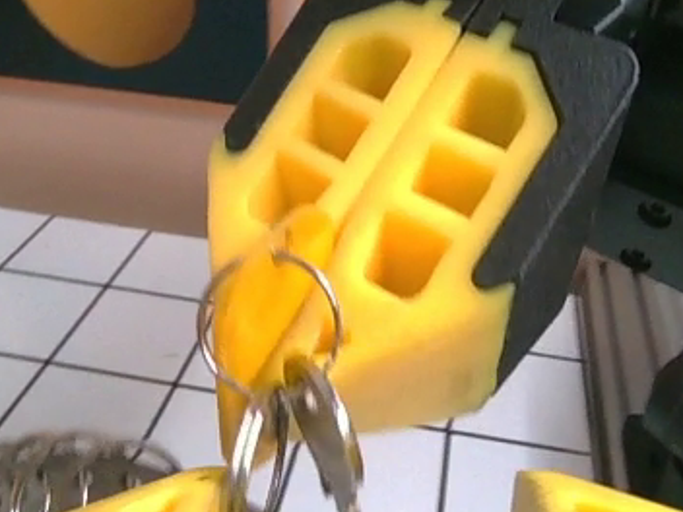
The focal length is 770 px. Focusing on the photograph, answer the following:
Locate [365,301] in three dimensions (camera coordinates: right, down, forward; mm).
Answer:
(3, 6, 103)

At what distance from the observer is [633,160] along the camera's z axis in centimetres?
14.3

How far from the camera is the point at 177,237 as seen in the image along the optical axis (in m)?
0.73

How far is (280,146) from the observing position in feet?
0.37

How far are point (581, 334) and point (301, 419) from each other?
0.58m

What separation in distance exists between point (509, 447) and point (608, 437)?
0.234ft

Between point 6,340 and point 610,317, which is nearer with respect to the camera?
point 6,340

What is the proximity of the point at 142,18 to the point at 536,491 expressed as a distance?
0.70 meters

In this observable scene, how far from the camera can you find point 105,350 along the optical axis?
59.7 cm

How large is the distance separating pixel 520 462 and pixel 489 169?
454mm

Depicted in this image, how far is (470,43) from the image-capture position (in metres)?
0.11

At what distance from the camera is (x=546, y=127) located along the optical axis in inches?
4.13

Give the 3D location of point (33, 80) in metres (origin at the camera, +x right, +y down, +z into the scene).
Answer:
(-0.305, -0.175, 0.761)

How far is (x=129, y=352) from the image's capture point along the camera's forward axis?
1.954 ft

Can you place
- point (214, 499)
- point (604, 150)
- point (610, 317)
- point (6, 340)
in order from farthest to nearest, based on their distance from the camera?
point (610, 317) → point (6, 340) → point (604, 150) → point (214, 499)

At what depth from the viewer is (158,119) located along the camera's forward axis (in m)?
0.76

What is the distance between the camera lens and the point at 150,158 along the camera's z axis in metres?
0.78

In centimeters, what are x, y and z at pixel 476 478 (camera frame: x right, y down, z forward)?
(8.9, 14.6, 50.8)

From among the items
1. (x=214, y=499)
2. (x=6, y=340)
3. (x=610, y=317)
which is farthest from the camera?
(x=610, y=317)

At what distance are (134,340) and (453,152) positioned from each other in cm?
53.6

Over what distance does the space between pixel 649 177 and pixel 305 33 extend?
71mm

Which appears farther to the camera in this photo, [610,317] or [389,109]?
[610,317]
